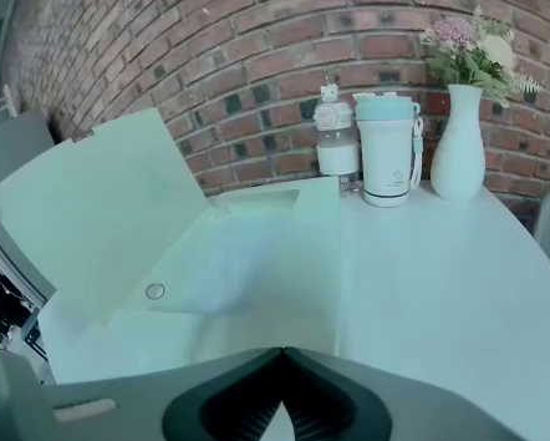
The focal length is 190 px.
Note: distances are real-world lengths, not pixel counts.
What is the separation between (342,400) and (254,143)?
1.669 ft

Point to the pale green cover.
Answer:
(102, 216)

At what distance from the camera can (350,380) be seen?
0.187ft

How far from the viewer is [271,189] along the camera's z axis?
32.9 centimetres

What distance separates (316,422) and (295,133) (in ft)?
1.584

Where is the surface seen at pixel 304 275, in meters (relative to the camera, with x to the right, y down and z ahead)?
(0.024, 0.044, 0.145)

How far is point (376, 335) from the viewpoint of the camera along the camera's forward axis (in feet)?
0.457

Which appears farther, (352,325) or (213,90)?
(213,90)

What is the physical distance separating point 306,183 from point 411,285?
0.706ft

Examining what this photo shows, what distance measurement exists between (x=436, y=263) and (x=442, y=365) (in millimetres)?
124

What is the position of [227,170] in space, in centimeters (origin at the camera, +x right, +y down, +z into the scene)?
(-13.8, -14.8, 54.3)

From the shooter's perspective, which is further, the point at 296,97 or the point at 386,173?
the point at 296,97

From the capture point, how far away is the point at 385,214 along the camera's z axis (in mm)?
282

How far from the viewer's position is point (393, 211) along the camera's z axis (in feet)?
0.931

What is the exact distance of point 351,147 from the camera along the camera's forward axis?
0.316m

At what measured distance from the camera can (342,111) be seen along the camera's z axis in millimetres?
289

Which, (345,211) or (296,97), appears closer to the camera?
(345,211)

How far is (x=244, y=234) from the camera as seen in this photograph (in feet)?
0.984
